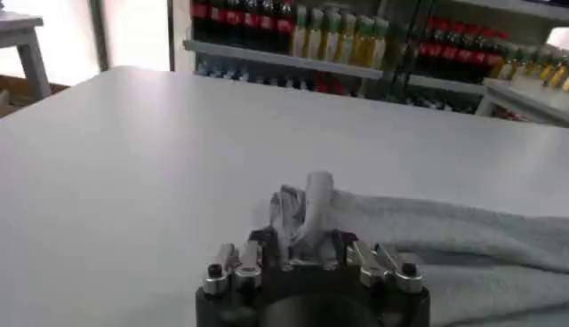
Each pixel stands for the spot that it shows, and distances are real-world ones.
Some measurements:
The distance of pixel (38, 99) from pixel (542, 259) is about 129 cm.
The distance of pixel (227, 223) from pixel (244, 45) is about 117 cm.
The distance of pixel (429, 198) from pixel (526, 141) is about 39 cm.
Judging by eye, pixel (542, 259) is 24 cm from the camera.
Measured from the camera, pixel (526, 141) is 55 cm away.
